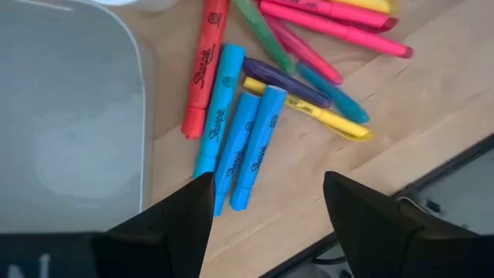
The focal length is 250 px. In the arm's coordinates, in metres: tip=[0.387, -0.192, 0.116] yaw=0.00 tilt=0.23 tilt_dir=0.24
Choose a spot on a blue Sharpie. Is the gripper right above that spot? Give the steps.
Blue Sharpie: at (230, 158)
Spot straight below the gripper: (233, 127)
Error right in the picture ≈ -0.003 m
Error up in the picture ≈ -0.027 m
Picture right, in the arm's axes = (cos(yaw), sin(yaw)) = (cos(0.00), sin(0.00)) = (1.000, 0.000)
Picture up, in the arm's axes = (-sin(yaw), cos(yaw)) = (0.000, 1.000)
Move = error right × picture right + error up × picture up = -0.003 × (1.000, 0.000) + (-0.027) × (0.000, 1.000) = (-0.003, -0.027) m
New position = tip + move = (0.387, -0.192) + (-0.003, -0.027) = (0.384, -0.219) m
Distance to move = √((-0.003)² + (-0.027)²) = 0.027 m
Lined up (within 0.02 m)? 0.027 ≥ 0.02, so no
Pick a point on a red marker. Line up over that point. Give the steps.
Red marker: at (214, 15)
Spot straight below the gripper: (233, 127)
Error right in the picture ≈ -0.012 m
Error up in the picture ≈ 0.085 m
Picture right, in the arm's axes = (cos(yaw), sin(yaw)) = (cos(0.00), sin(0.00)) = (1.000, 0.000)
Picture up, in the arm's axes = (-sin(yaw), cos(yaw)) = (0.000, 1.000)
Move = error right × picture right + error up × picture up = -0.012 × (1.000, 0.000) + 0.085 × (0.000, 1.000) = (-0.012, 0.085) m
New position = tip + move = (0.387, -0.192) + (-0.012, 0.085) = (0.375, -0.107) m
Distance to move = √((-0.012)² + 0.085²) = 0.086 m
Lined up before moving (within 0.02 m)? 0.086 ≥ 0.02, so no
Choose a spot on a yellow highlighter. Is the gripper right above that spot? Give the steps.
Yellow highlighter: at (345, 127)
Spot straight below the gripper: (233, 127)
Error right in the picture ≈ 0.106 m
Error up in the picture ≈ -0.005 m
Picture right, in the arm's axes = (cos(yaw), sin(yaw)) = (cos(0.00), sin(0.00)) = (1.000, 0.000)
Picture up, in the arm's axes = (-sin(yaw), cos(yaw)) = (0.000, 1.000)
Move = error right × picture right + error up × picture up = 0.106 × (1.000, 0.000) + (-0.005) × (0.000, 1.000) = (0.106, -0.005) m
New position = tip + move = (0.387, -0.192) + (0.106, -0.005) = (0.493, -0.197) m
Distance to move = √(0.106² + (-0.005)²) = 0.106 m
Lined up (within 0.02 m)? 0.106 ≥ 0.02, so no
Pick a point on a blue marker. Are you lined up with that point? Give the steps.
Blue marker: at (232, 52)
Spot straight below the gripper: (233, 127)
Error right in the picture ≈ 0.001 m
Error up in the picture ≈ 0.060 m
Picture right, in the arm's axes = (cos(yaw), sin(yaw)) = (cos(0.00), sin(0.00)) = (1.000, 0.000)
Picture up, in the arm's axes = (-sin(yaw), cos(yaw)) = (0.000, 1.000)
Move = error right × picture right + error up × picture up = 0.001 × (1.000, 0.000) + 0.060 × (0.000, 1.000) = (0.001, 0.060) m
New position = tip + move = (0.387, -0.192) + (0.001, 0.060) = (0.388, -0.132) m
Distance to move = √(0.001² + 0.060²) = 0.060 m
Lined up (within 0.02 m)? 0.060 ≥ 0.02, so no
